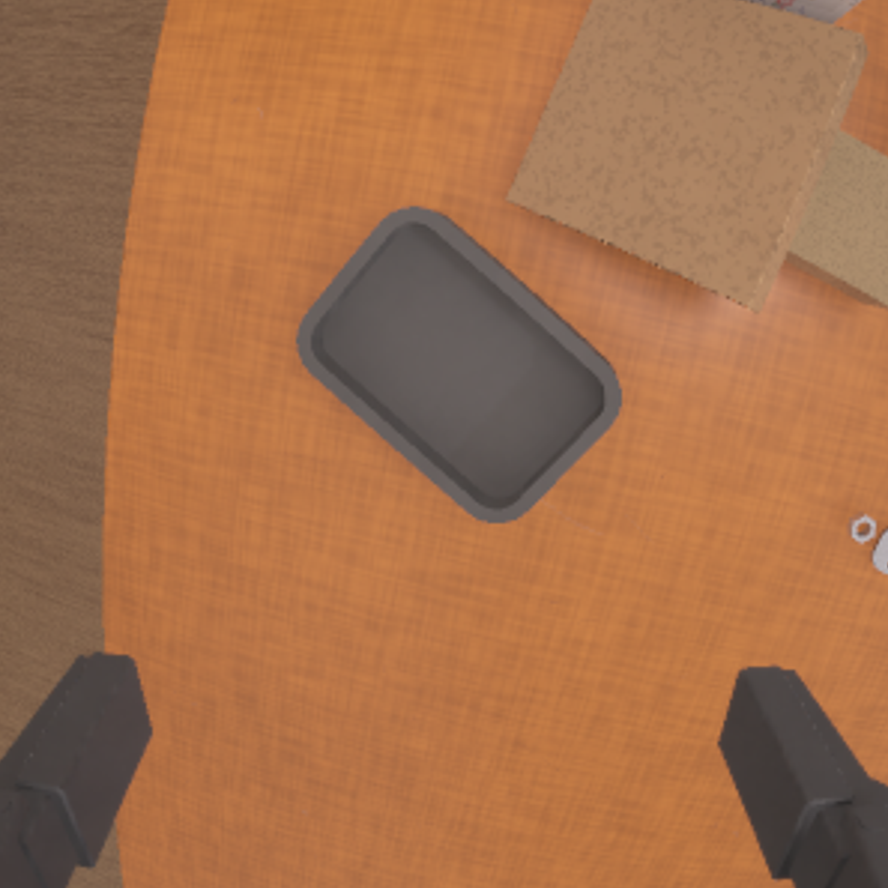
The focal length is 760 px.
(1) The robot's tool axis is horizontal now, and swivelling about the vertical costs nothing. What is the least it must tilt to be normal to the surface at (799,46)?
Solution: 59 deg.
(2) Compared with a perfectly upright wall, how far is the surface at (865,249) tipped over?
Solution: 90 deg.
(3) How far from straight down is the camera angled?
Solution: 18 deg.
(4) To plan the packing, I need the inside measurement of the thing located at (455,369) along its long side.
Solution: 0.122 m.
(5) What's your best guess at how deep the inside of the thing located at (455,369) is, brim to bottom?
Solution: 0.017 m.
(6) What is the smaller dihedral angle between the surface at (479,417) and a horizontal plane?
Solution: 0 deg.
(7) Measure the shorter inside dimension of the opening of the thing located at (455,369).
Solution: 0.079 m.
